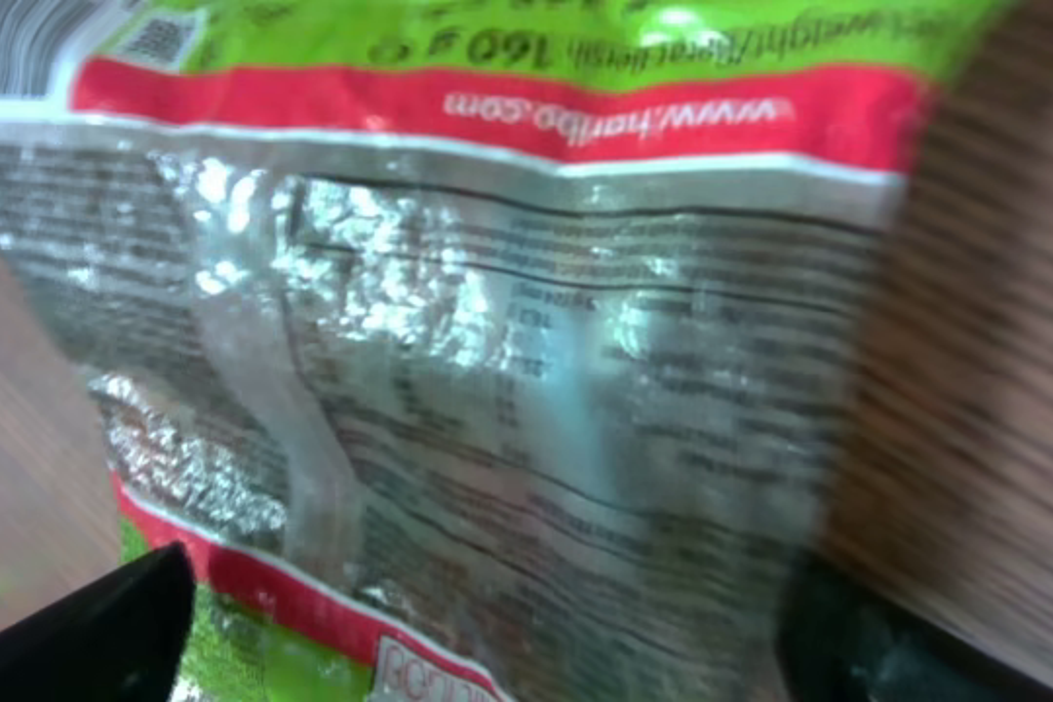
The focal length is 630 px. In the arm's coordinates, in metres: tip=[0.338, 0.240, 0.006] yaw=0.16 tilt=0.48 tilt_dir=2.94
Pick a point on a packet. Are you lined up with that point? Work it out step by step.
Packet: at (437, 250)
Spot straight below the gripper: (539, 512)
Gap right in the picture: about 0.002 m
Gap up in the picture: about 0.050 m
Picture right, in the arm's axes = (cos(yaw), sin(yaw)) = (cos(0.16), sin(0.16)) = (0.987, 0.159)
Picture up, in the arm's axes = (-sin(yaw), cos(yaw)) = (-0.159, 0.987)
Move = gap right * picture right + gap up * picture up = 0.002 * (0.987, 0.159) + 0.050 * (-0.159, 0.987) = (-0.006, 0.050) m
Goal = tip + move = (0.338, 0.240) + (-0.006, 0.050) = (0.332, 0.290) m
Length of the move = sqrt((-0.006)^2 + 0.050^2) = 0.050 m
Lined up (within 0.02 m)? 0.050 >= 0.02, so no
